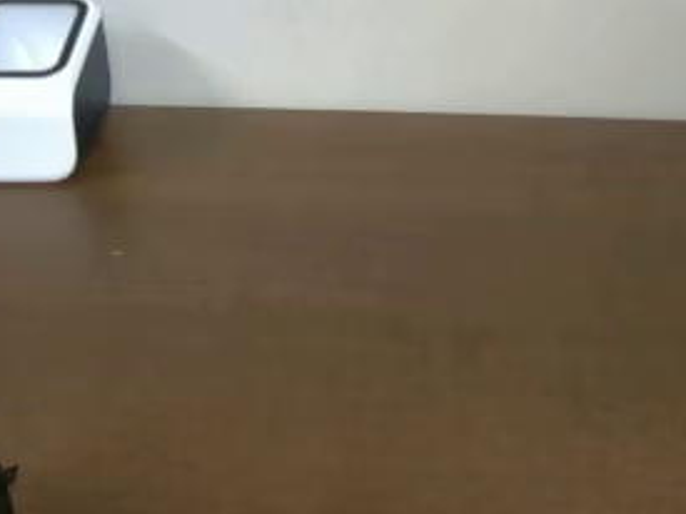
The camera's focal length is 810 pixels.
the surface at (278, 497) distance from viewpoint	31.3 centimetres
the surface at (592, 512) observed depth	30.2 centimetres
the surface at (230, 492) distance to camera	31.6 centimetres
